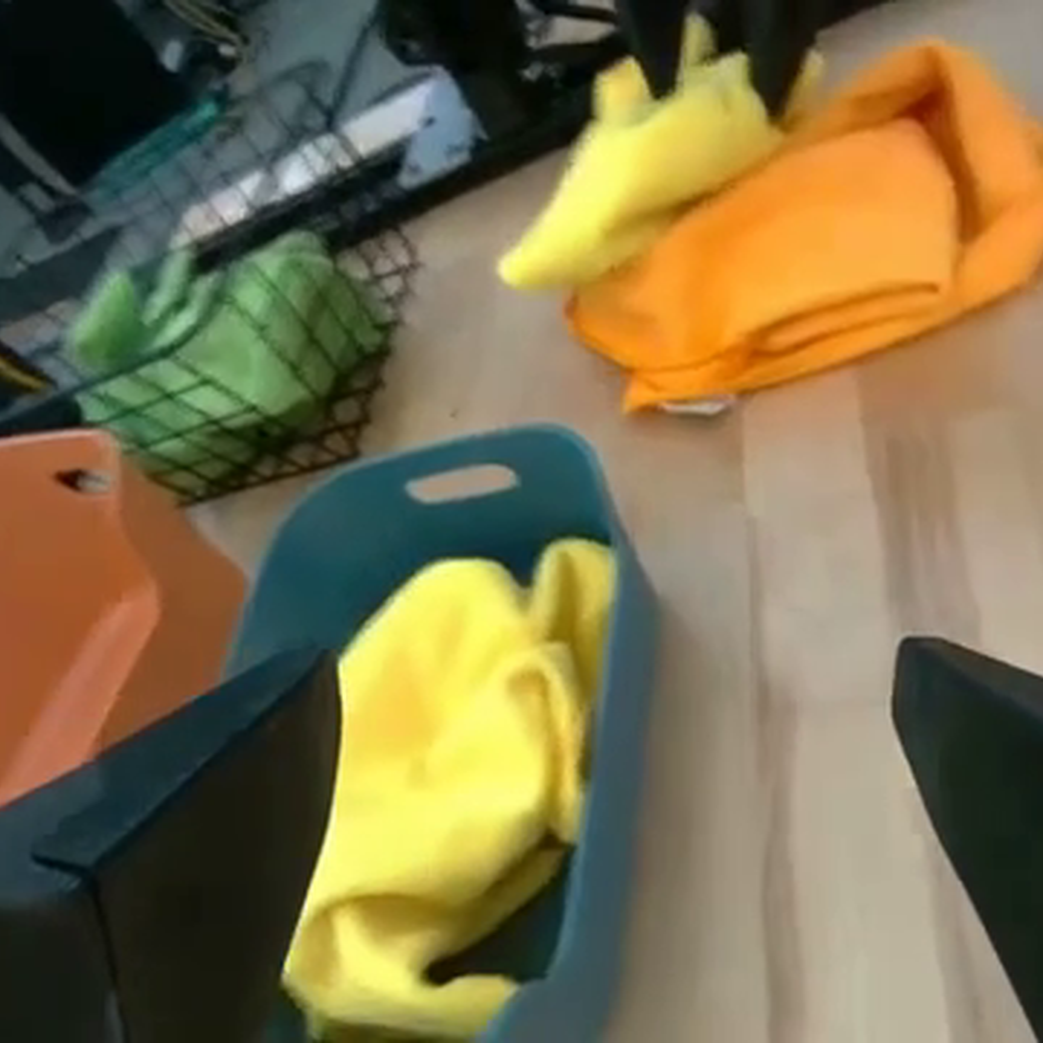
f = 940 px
how far away is the green towel at (273,323) from the camera in this shot

48.1 centimetres

how far away is the orange towel at (899,218) from the camera in this shot

35.9 centimetres

how far away is the yellow towel at (473,656) from the camera in this shot

30.8 centimetres

how wide the orange towel at (899,218) is?

9.1 centimetres

